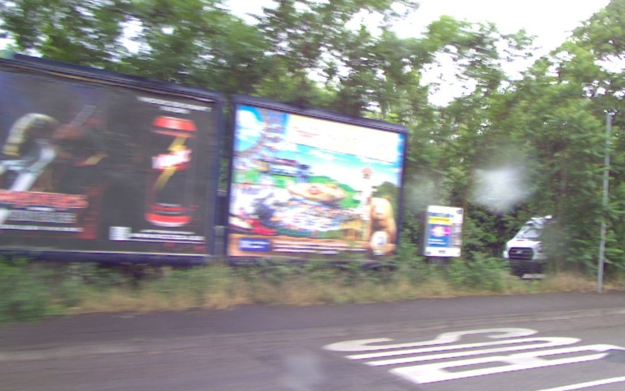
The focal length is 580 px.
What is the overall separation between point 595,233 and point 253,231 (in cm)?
867

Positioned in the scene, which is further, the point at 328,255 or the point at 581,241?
the point at 581,241

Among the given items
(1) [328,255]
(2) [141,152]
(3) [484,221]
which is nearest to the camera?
(2) [141,152]

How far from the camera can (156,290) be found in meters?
8.99

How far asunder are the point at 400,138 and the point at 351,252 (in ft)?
8.25

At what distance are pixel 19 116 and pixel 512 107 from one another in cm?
938

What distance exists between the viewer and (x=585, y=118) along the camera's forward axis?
13.2 meters

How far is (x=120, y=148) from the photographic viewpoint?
910cm

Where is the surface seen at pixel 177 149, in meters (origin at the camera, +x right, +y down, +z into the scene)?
(-2.22, -0.72, 9.57)

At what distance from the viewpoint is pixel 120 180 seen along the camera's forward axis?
9093 mm

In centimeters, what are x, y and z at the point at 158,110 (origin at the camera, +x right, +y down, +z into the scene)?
(-247, -131, 942)

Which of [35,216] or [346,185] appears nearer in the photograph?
[35,216]

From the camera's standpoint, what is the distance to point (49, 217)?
859 cm

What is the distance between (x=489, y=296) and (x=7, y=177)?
28.8 ft

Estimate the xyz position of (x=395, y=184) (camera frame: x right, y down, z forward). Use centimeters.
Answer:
(168, -21, 1175)

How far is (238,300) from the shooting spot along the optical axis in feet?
31.0

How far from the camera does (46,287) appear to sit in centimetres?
865

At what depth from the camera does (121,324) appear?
24.5ft

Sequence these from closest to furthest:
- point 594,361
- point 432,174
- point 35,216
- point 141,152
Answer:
point 594,361
point 35,216
point 141,152
point 432,174

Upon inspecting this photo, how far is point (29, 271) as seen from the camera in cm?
780

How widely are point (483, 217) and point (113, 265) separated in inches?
753

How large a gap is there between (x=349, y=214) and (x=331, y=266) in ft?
3.78

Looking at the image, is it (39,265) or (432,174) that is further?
(432,174)
